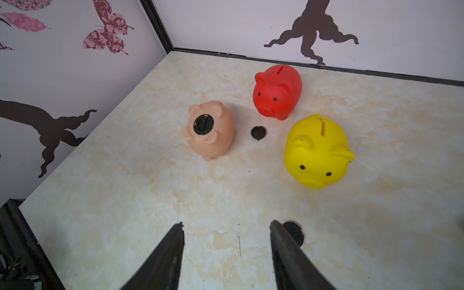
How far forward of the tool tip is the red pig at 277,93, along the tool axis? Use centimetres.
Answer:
28
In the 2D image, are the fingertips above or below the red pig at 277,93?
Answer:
below
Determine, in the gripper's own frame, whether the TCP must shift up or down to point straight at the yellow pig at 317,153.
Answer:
down
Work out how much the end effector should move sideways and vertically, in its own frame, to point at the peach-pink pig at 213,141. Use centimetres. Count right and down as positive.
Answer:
[-3, 5]
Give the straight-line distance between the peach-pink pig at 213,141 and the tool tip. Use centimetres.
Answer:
22
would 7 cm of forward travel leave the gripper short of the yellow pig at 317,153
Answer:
yes
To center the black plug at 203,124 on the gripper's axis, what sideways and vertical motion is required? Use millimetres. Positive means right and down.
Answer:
[-48, 34]
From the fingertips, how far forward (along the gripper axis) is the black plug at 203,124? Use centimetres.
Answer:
25
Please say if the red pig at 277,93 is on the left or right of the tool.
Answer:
right
